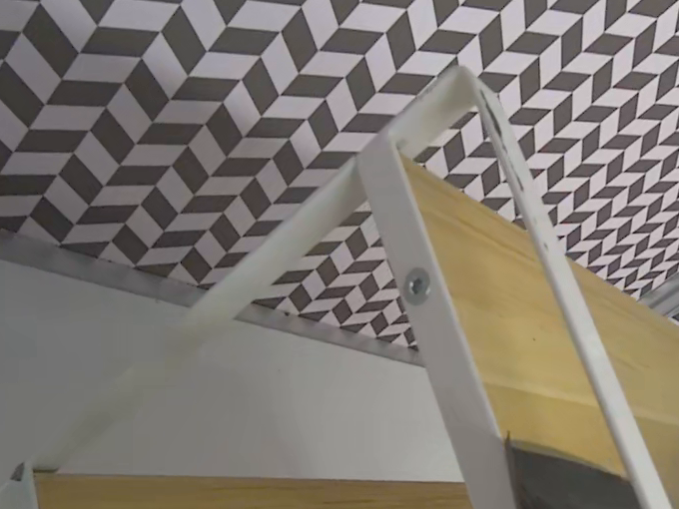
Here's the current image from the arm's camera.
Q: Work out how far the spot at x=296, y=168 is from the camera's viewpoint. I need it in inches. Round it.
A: about 21 inches
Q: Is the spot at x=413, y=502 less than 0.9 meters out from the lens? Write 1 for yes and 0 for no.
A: 1
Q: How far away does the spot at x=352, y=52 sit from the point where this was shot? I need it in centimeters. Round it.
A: about 48 centimeters
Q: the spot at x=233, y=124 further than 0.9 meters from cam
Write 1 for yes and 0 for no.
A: 0
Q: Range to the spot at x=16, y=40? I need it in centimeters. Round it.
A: about 43 centimeters
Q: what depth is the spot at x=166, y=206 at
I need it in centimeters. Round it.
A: about 54 centimeters
